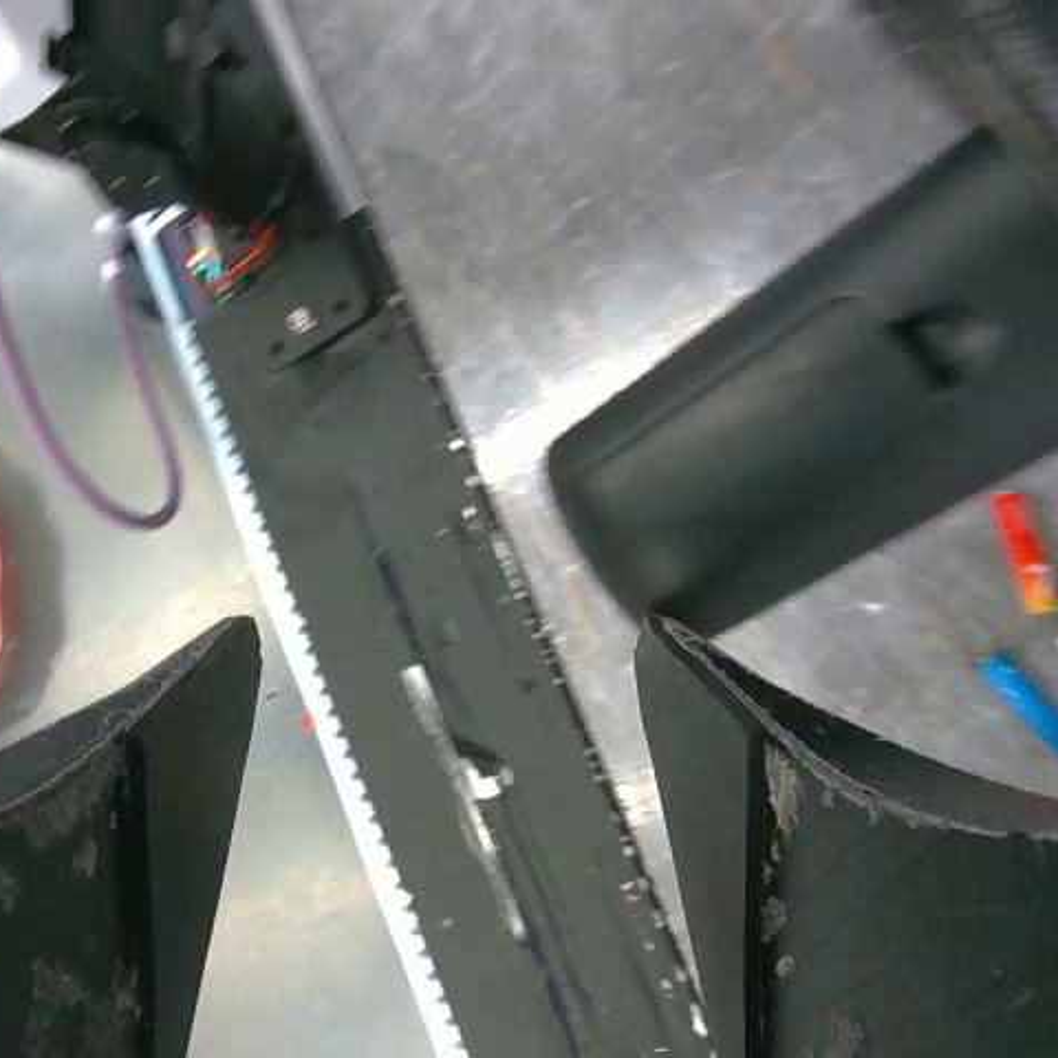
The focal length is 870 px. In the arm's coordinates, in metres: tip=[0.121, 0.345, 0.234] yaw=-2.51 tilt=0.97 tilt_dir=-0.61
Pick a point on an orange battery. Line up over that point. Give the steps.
Orange battery: at (1026, 549)
Going straight down, the gripper lands at: (678, 581)
Offset right in the picture: about 0.120 m
Offset up in the picture: about 0.012 m
Picture right, in the arm's axes = (cos(yaw), sin(yaw)) = (cos(-2.51), sin(-2.51)) = (-0.807, -0.590)
Picture up, in the arm's axes = (-sin(yaw), cos(yaw)) = (0.590, -0.807)
Move = offset right * picture right + offset up * picture up = 0.120 * (-0.807, -0.590) + 0.012 * (0.590, -0.807) = (-0.090, -0.080) m
Target = tip + move = (0.121, 0.345) + (-0.090, -0.080) = (0.031, 0.265) m
Length of the move = sqrt((-0.090)^2 + (-0.080)^2) = 0.120 m
Lined up already (within 0.02 m)? 0.120 >= 0.02, so no
